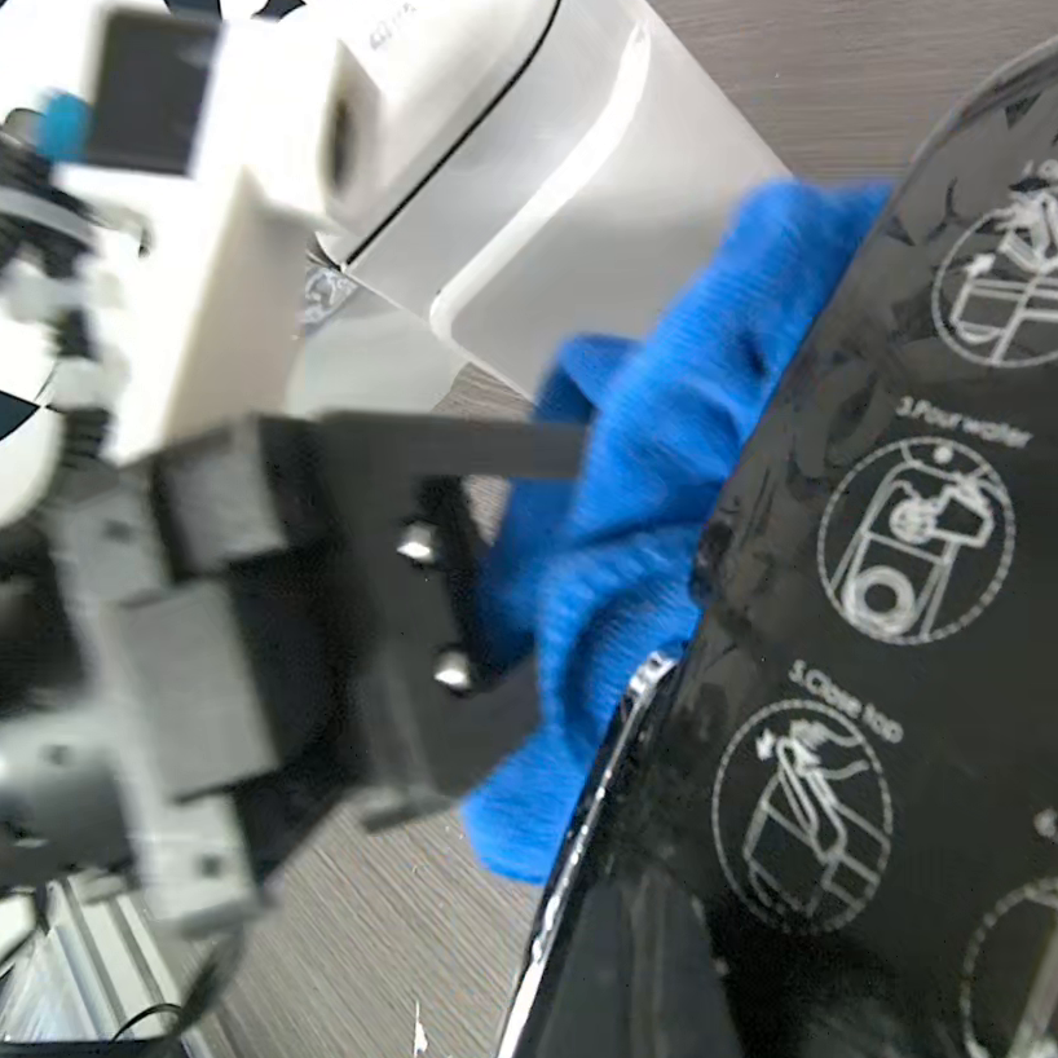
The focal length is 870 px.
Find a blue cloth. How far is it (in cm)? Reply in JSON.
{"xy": [590, 555], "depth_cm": 15.1}
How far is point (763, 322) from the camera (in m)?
0.145
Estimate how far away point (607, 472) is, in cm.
15.2
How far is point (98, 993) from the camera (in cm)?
57.7
